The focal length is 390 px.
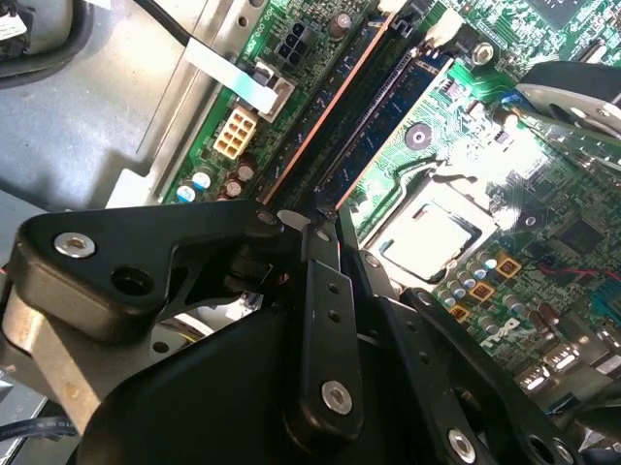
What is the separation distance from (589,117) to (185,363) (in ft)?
0.417

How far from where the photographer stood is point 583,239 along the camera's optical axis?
196 mm

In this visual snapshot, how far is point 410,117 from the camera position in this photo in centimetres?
16.3

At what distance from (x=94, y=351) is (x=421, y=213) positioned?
15.0 cm

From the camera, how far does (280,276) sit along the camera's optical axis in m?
0.111

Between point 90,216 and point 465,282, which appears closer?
point 90,216

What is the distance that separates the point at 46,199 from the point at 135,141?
59 mm

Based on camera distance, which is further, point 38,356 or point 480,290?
point 480,290

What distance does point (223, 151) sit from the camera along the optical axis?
0.509 ft

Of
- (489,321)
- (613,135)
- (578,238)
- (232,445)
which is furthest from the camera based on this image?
(489,321)

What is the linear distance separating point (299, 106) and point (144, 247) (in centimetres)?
10.0

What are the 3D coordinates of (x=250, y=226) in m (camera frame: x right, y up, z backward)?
(-0.016, 0.002, -0.107)

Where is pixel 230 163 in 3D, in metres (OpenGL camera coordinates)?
(-0.034, 0.030, -0.166)

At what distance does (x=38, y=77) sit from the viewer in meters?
0.160

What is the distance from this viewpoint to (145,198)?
18.5cm

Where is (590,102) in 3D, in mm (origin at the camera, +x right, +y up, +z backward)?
(76, 35, -102)

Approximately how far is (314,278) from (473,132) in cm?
11.5

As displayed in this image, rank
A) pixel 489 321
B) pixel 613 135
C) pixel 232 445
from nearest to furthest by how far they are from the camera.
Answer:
pixel 232 445, pixel 613 135, pixel 489 321

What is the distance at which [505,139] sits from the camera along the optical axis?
0.552ft

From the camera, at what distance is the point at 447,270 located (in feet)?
0.646

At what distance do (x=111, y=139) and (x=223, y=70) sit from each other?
7.8 centimetres

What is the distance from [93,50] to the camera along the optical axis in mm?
161
